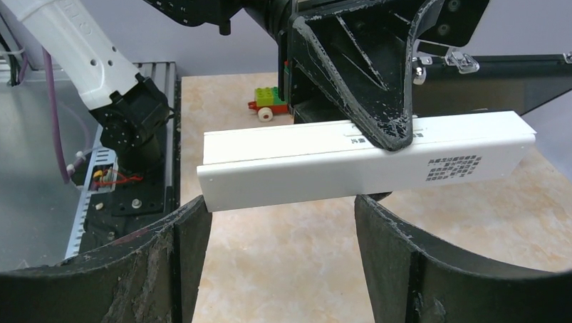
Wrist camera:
<question>How long would a straight line from the point at [4, 155] to the point at [378, 6] be? Report lengths in inches.</question>
<answer>23.7 inches or so.</answer>
<question>Let me know the depth of the point at [440, 37]. Report lengths in inches.</question>
<answer>9.1 inches.</answer>
<question>Can you measure the point at [295, 12] to the point at [435, 98]? Report lengths in inches.</question>
<answer>Roughly 12.9 inches in a straight line.</answer>
